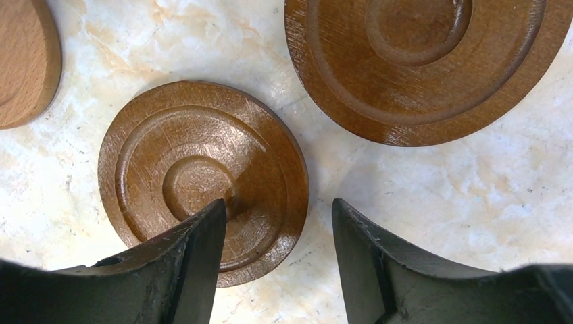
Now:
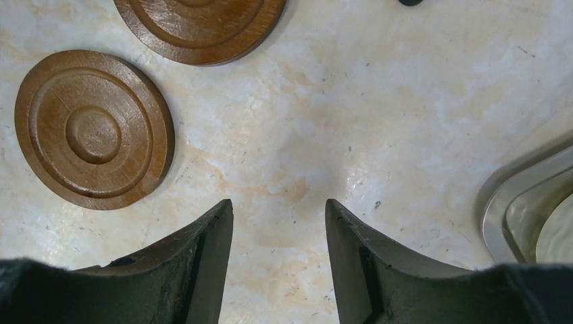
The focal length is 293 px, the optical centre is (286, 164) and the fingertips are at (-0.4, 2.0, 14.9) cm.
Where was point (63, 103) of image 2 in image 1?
[170, 146]
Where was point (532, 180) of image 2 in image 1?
out of view
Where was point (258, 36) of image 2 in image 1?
[479, 126]
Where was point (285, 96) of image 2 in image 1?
[471, 198]
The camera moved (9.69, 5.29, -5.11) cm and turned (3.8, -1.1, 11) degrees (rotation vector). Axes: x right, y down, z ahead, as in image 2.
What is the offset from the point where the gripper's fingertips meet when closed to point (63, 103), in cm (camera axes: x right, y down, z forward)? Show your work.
In image 1: (170, 146)
Lens distortion: small
Corrected for the turn = (170, 146) rotated by (-3.8, 1.1, -11) degrees = (177, 187)
Disparity in x = 177 - 63 = 114 px
Pixels from centre = 177 - 286 = -109 px
Depth = (focal length * move right - pixels from centre * move ahead) / disparity = (293 * 9.69 - (-109) * (-5.11)) / 114 = (2839.17 - 556.99) / 114 = 2282.18 / 114 = 20.0 cm
Right of the camera ≈ -15.4 cm
Down from the camera ≈ -4.2 cm
From the fingertips = (right, down, depth) - fingertips = (-15.4, -4.2, 20.0) - (-0.4, 2.0, 14.9) = (-15.0, -6.2, 5.1) cm
Between the fingers? no
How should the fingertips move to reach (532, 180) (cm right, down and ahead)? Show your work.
In image 1: out of view, so can't triangulate
Depth by eye ≈ 17.9 cm
Right of the camera ≈ 15.2 cm
Down from the camera ≈ 1.0 cm
From the fingertips = (right, down, depth) - fingertips = (15.2, 1.0, 17.9) - (-0.4, 2.0, 14.9) = (15.6, -1.0, 3.0) cm
Between the fingers? no
